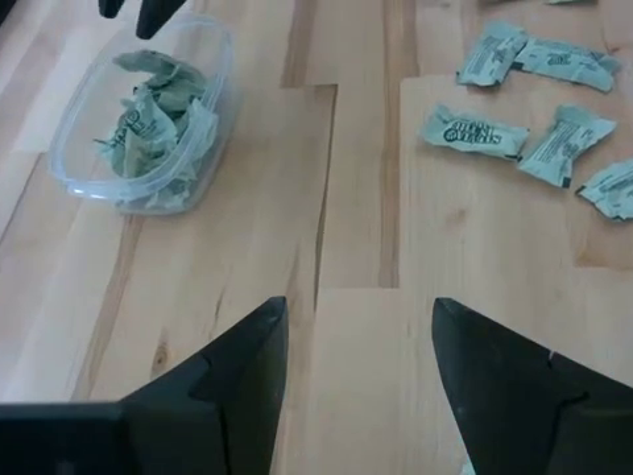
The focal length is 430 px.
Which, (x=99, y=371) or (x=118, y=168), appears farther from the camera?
(x=118, y=168)

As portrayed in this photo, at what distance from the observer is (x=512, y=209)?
23.2 centimetres

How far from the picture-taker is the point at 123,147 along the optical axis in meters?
0.286

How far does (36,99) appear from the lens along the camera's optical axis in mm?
367

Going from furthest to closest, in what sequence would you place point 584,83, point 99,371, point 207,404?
1. point 584,83
2. point 99,371
3. point 207,404

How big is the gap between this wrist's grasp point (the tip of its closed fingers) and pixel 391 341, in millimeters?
111

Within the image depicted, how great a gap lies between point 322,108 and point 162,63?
0.380 ft

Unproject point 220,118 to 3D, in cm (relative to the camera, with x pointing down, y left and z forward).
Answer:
(-8.7, 6.9, 31.2)

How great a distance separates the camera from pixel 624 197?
0.719ft

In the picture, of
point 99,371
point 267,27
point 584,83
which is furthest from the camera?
point 267,27

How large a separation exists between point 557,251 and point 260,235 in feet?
0.533

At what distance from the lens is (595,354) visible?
190 mm

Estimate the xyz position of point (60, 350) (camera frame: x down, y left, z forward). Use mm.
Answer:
(66, 149, 248)

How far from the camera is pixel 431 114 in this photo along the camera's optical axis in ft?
0.874

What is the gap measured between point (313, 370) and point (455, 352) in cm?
13.4

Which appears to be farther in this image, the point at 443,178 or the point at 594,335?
the point at 443,178

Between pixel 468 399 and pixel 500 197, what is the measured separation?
17.8 cm

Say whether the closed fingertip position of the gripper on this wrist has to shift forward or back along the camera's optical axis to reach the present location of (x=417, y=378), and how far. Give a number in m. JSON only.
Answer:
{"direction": "forward", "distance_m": 0.092}

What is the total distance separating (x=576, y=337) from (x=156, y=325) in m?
0.218

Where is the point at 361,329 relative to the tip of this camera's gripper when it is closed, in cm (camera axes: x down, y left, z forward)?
(2.7, -1.2, 10.9)

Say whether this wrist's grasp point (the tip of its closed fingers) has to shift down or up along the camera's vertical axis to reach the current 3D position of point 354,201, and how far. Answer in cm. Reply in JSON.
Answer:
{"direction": "up", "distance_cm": 4.2}

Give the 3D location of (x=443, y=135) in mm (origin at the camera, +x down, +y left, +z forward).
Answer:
(-62, -77, 258)

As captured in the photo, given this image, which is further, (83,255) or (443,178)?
(83,255)

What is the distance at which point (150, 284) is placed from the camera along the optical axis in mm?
257

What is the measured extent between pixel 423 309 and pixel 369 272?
1.37 inches

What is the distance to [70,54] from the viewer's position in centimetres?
39.0

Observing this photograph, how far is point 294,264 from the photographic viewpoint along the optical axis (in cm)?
24.4
